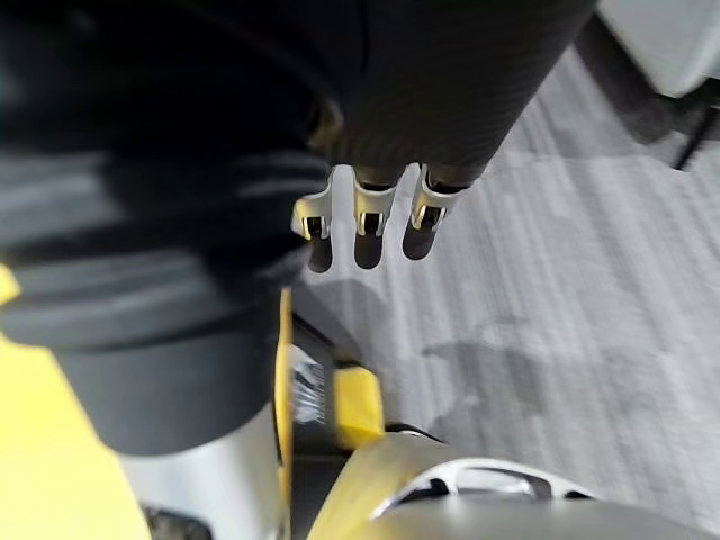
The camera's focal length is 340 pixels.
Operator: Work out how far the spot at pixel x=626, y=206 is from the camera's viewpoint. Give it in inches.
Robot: 22.1
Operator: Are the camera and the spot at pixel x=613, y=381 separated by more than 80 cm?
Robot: Nope
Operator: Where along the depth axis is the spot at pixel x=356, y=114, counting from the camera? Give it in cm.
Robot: 6.1
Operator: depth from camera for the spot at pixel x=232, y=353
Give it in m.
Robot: 0.053
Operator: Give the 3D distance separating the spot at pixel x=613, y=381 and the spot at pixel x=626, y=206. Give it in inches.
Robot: 11.5
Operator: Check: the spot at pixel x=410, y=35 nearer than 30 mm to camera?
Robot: Nope
